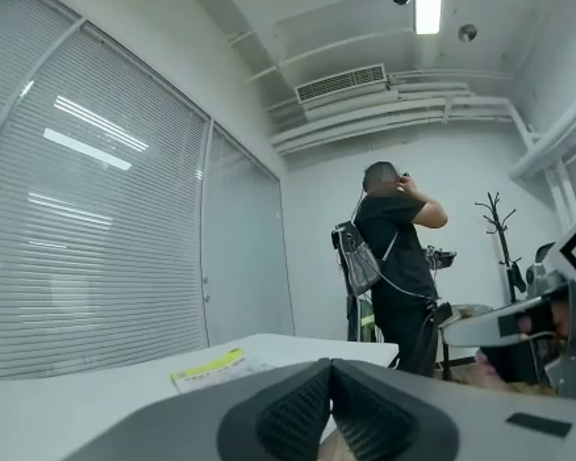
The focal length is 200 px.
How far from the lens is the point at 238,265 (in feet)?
4.55

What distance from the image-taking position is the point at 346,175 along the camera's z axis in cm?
220.5

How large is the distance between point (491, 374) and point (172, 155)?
1450mm

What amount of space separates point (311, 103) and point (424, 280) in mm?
2012

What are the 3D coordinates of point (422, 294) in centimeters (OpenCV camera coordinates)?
(56.1, 26.2, 67.7)

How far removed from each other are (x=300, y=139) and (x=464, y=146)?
1921 mm

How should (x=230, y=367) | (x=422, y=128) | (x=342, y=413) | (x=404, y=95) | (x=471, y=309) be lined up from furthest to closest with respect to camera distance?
1. (x=422, y=128)
2. (x=404, y=95)
3. (x=471, y=309)
4. (x=230, y=367)
5. (x=342, y=413)

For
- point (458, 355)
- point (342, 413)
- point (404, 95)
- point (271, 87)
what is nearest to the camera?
point (342, 413)

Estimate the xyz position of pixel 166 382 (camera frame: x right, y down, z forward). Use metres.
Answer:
(-0.296, 0.331, 0.350)

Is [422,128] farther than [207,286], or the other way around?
[422,128]

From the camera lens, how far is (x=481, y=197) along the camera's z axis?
1.47 metres

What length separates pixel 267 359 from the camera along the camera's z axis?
47.3 centimetres

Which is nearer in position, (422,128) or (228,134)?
(228,134)

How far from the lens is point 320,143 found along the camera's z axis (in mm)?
2244

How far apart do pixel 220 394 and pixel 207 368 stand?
0.45 metres

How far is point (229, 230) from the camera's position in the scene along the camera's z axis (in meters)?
1.40

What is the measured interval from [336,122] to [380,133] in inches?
26.93

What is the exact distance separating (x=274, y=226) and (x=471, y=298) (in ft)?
6.75

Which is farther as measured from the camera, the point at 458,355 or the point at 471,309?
the point at 458,355

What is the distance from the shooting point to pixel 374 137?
2.24 metres

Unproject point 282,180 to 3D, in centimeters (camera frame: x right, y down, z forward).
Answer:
(-7.6, -58.8, 234.8)

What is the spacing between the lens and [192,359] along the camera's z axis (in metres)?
0.51

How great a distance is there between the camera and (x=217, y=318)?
108.4 centimetres
